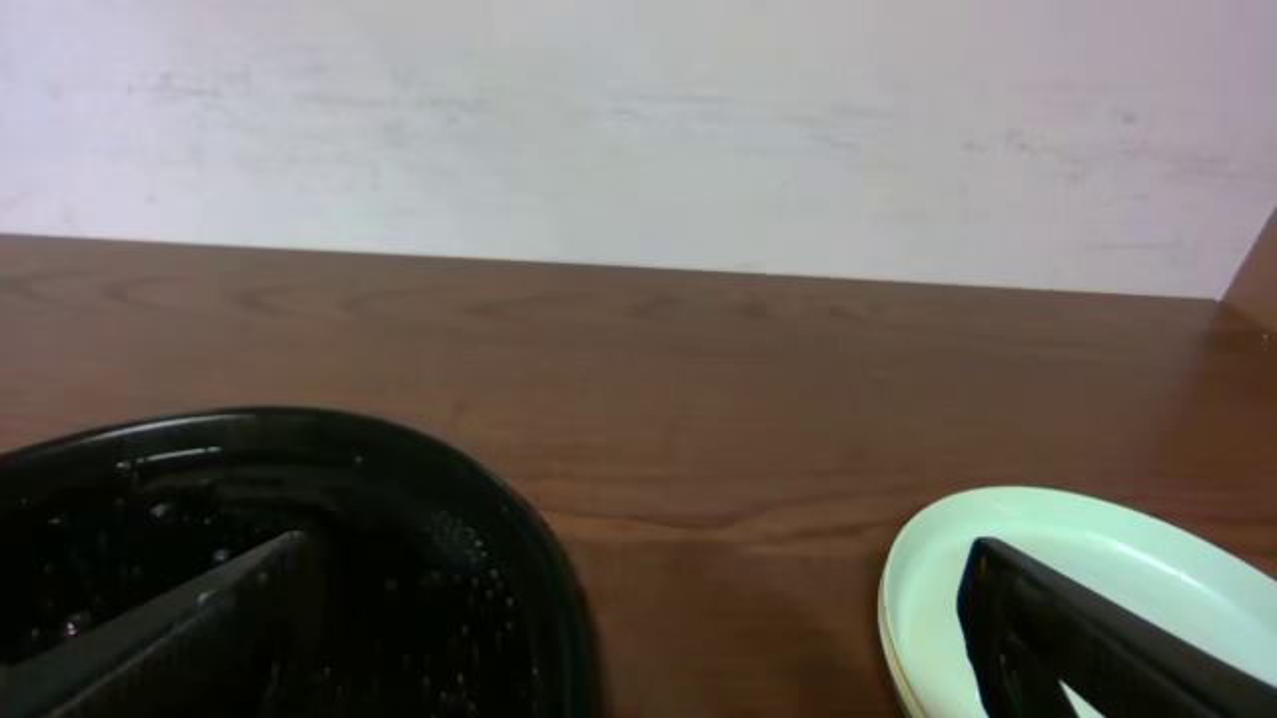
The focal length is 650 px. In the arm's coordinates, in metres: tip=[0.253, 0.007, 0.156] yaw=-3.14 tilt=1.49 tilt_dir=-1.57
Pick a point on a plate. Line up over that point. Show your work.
Plate: at (1138, 559)
Spot straight below the gripper: below the picture
Error right in the picture ≈ 0.240 m
Error up in the picture ≈ 0.156 m
Picture right, in the arm's axes = (cos(yaw), sin(yaw)) = (cos(-3.14), sin(-3.14)) = (-1.000, -0.002)
Picture up, in the arm's axes = (-sin(yaw), cos(yaw)) = (0.002, -1.000)
Move = error right * picture right + error up * picture up = 0.240 * (-1.000, -0.002) + 0.156 * (0.002, -1.000) = (-0.240, -0.156) m
Goal = tip + move = (0.253, 0.007) + (-0.240, -0.156) = (0.013, -0.149) m
Length of the move = sqrt((-0.240)^2 + (-0.156)^2) = 0.286 m
Lined up to begin with (within 0.02 m)? 0.286 >= 0.02, so no
